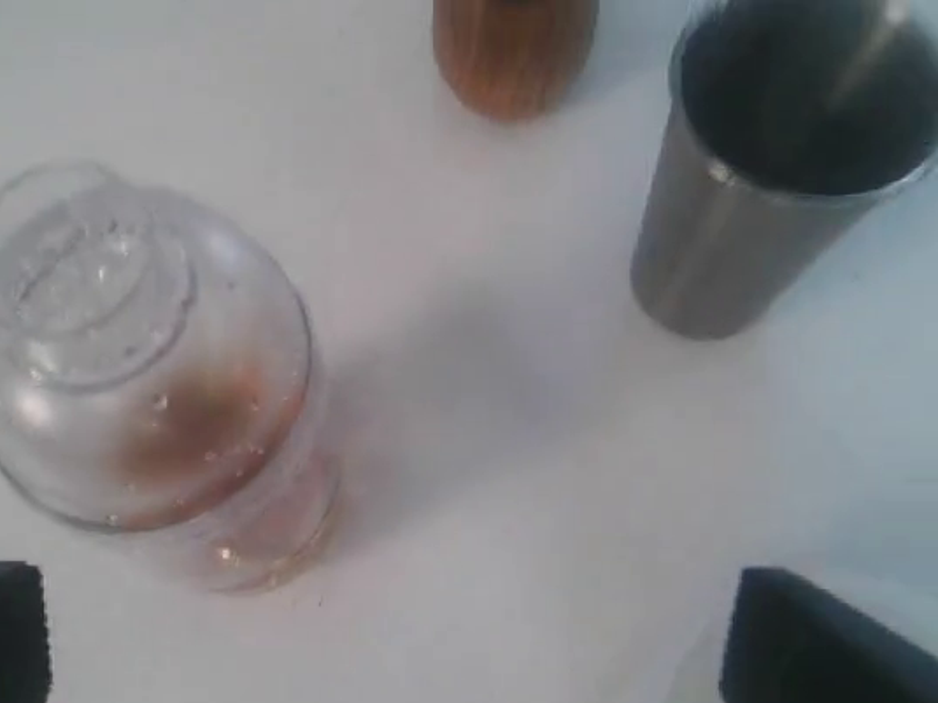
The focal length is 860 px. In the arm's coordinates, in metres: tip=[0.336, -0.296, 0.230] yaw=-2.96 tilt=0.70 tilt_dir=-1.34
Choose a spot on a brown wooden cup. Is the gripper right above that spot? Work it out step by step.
Brown wooden cup: pixel (516, 49)
Where the gripper would land: (403, 662)
Gap right in the image ≈ 0.052 m
Gap up in the image ≈ 0.252 m
Image right, in the arm's axes = (cos(yaw), sin(yaw)) = (cos(-2.96), sin(-2.96)) = (-0.984, -0.181)
Image up, in the arm's axes = (-sin(yaw), cos(yaw)) = (0.181, -0.984)
Move = gap right × image right + gap up × image up = 0.052 × (-0.984, -0.181) + 0.252 × (0.181, -0.984) = (-0.006, -0.257) m
Goal = tip + move = (0.336, -0.296) + (-0.006, -0.257) = (0.330, -0.553) m
Distance to move = √((-0.006)² + (-0.257)²) = 0.257 m
Lined up (within 0.02 m)? 0.257 ≥ 0.02, so no
